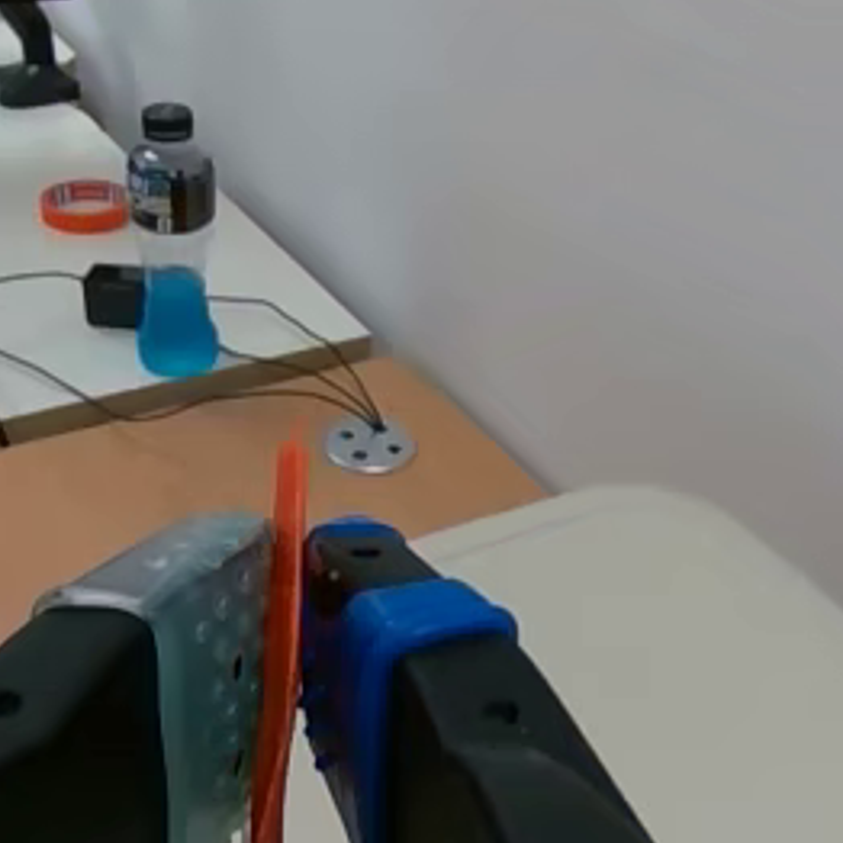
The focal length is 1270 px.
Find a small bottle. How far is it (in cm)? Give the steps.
Location: (175, 191)
Edge pixels: (173, 104), (173, 374)
Apparent size = 374 - 104 = 270 px
Physical size ≈ 22.1 cm
Distance = focal length · physical size / apparent size = 1270 · 22.1 / 270 = 104.0 cm
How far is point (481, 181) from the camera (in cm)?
95.8
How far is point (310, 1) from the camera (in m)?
1.102
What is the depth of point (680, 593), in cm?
57.5
